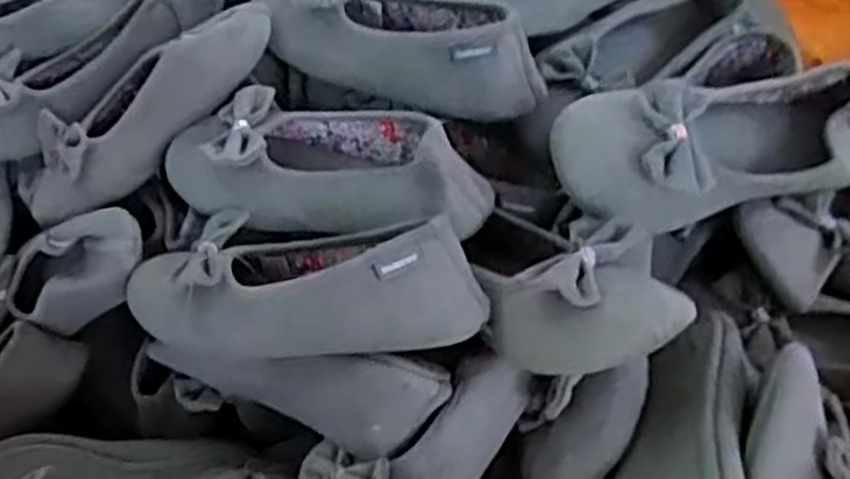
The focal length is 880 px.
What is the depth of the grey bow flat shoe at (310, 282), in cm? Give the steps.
Edge pixels: (129, 312), (479, 282)
Real size parallel to the image plane ≈ 22.8 cm
Size in pixels = √((479 − 129)² + (312 − 282)²) = 351 px
Depth = focal length × real size ÷ size in pixels = 880 × 22.8 ÷ 351 = 57.2 cm
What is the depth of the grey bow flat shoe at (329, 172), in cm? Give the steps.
Edge pixels: (169, 145), (495, 206)
Real size parallel to the image plane ≈ 22.8 cm
Size in pixels = √((495 − 169)² + (206 − 145)²) = 332 px
Depth = focal length × real size ÷ size in pixels = 880 × 22.8 ÷ 332 = 60.4 cm
